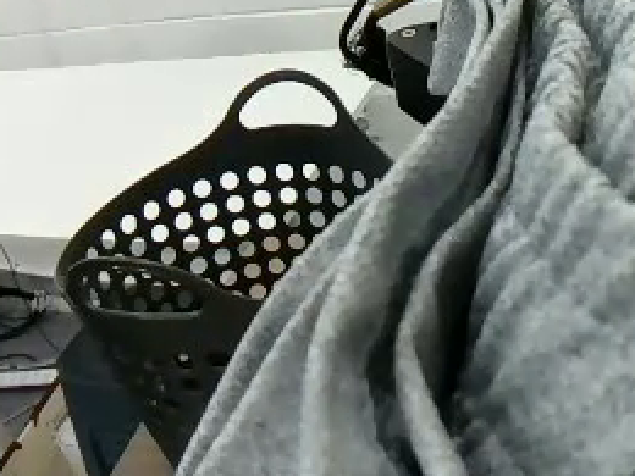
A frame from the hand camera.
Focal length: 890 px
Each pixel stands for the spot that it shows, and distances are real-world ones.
Measured point to point, the spot at pixel (98, 406) and the spot at pixel (101, 98) are 1.6ft apart.
The z-distance from the camera to the spot at pixel (28, 111) is 4.7ft.
The spot at pixel (201, 208) lies at roughly 2.3ft from the camera.
